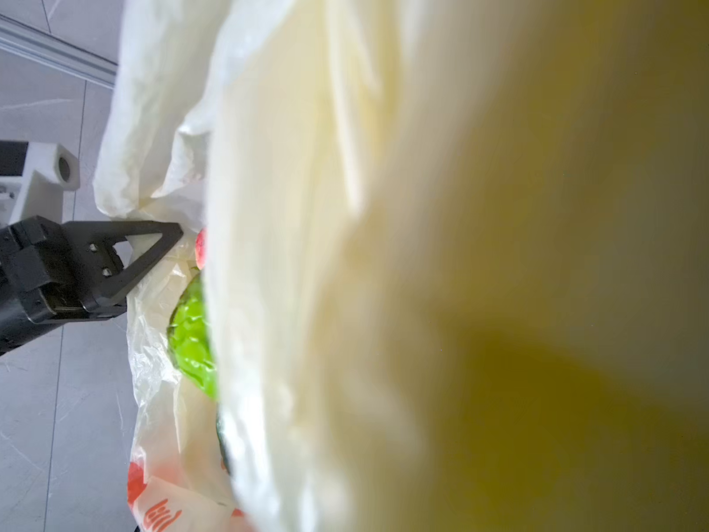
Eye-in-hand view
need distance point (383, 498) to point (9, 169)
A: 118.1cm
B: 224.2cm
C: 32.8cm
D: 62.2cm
C
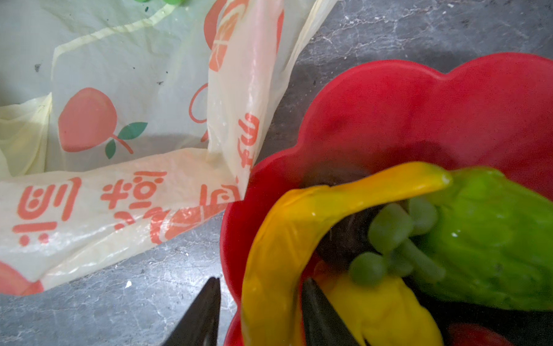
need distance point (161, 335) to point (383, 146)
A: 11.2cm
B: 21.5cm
B
